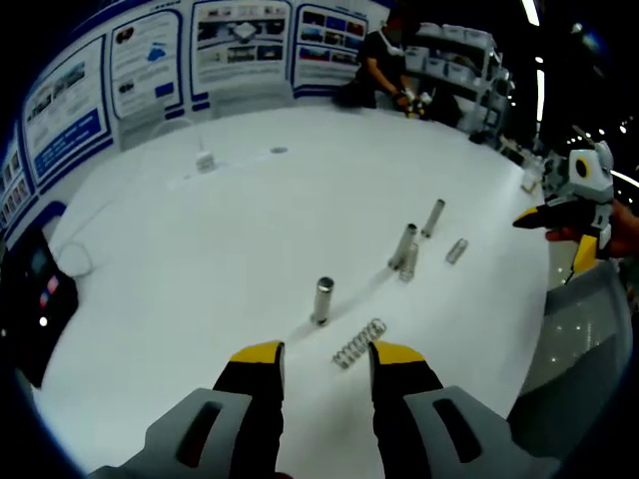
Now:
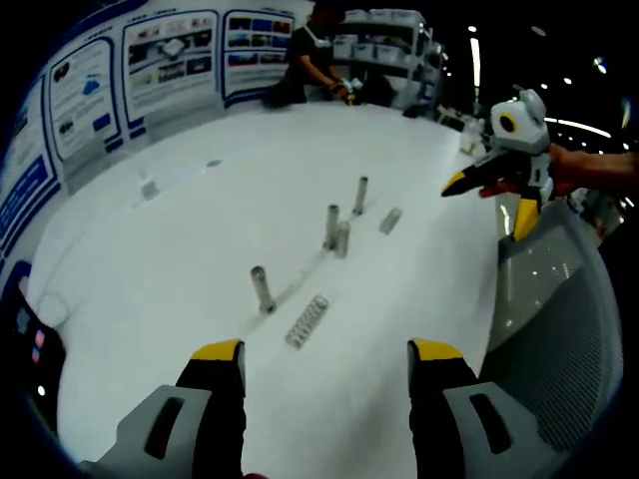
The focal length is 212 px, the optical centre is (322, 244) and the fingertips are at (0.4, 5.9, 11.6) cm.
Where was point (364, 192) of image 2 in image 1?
[438, 215]
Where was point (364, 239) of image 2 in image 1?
[430, 266]
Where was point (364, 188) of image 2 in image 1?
[439, 211]
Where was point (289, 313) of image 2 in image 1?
[342, 331]
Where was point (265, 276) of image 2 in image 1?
[331, 291]
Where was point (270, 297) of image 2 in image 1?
[327, 311]
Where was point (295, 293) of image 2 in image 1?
[351, 311]
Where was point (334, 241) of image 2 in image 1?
[402, 262]
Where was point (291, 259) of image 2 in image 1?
[353, 273]
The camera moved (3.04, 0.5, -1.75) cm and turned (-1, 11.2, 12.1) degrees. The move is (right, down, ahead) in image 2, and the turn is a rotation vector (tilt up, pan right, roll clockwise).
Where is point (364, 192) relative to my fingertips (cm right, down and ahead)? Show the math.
In image 1: (438, 215)
Lens distortion: too large to triangulate
Depth ~ 28.6 cm
Right of the camera ~ 5.9 cm
Down from the camera ~ -7.3 cm
Offset = (right, down, depth) - fingertips = (5.9, -7.3, 28.6) - (0.4, 5.9, 11.6) = (5.5, -13.2, 17.0) cm
Between the fingers? no
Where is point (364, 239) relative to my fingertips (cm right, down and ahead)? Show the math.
In image 1: (430, 266)
Lens distortion: too large to triangulate
Depth ~ 27.4 cm
Right of the camera = (x - centre x) * depth / focal length = (364 - 322) * 27.4 / 212 = 5.4 cm
Down from the camera = (y - centre y) * depth / focal length = (239 - 244) * 27.4 / 212 = -0.6 cm
Offset = (right, down, depth) - fingertips = (5.4, -0.6, 27.4) - (0.4, 5.9, 11.6) = (5.0, -6.5, 15.8) cm
Between the fingers? no
